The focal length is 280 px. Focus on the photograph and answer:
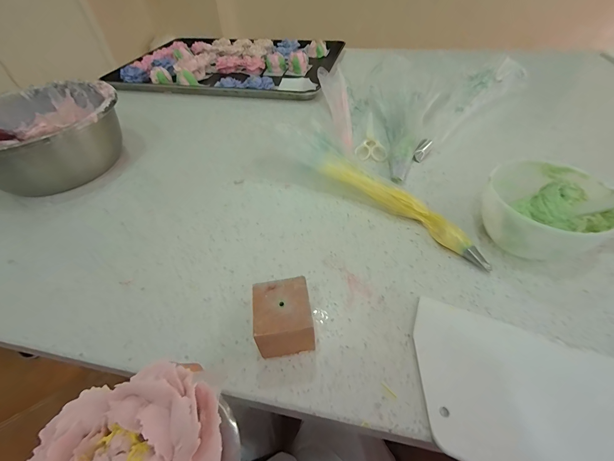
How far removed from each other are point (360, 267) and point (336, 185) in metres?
0.140

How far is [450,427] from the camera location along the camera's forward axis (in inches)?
8.52

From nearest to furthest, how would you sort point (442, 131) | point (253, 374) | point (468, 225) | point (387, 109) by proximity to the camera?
point (253, 374) → point (468, 225) → point (442, 131) → point (387, 109)

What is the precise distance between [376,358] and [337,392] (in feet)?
0.149

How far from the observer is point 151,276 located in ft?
1.103

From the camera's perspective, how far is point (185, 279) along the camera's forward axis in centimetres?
33.0

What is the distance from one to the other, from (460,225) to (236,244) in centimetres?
29.2

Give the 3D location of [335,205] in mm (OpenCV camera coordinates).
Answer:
(41, -35, 404)

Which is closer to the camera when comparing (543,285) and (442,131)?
(543,285)

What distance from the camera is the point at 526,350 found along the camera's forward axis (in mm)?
254

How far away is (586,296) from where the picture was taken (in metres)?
0.289

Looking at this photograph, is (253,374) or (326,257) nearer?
(253,374)

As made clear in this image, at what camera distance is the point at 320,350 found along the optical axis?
0.265 metres

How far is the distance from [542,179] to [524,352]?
215mm

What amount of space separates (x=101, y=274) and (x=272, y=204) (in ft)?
0.753

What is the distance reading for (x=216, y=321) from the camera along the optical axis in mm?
291

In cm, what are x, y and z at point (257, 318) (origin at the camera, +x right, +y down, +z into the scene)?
(-4.1, 7.3, 23.6)

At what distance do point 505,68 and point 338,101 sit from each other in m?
0.350

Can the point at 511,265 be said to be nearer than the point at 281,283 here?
No

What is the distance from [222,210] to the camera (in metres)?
0.406

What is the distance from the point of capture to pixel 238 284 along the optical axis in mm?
320

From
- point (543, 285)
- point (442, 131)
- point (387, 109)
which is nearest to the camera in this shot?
point (543, 285)

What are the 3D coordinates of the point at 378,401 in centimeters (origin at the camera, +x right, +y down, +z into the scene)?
(5.9, 14.1, 23.3)
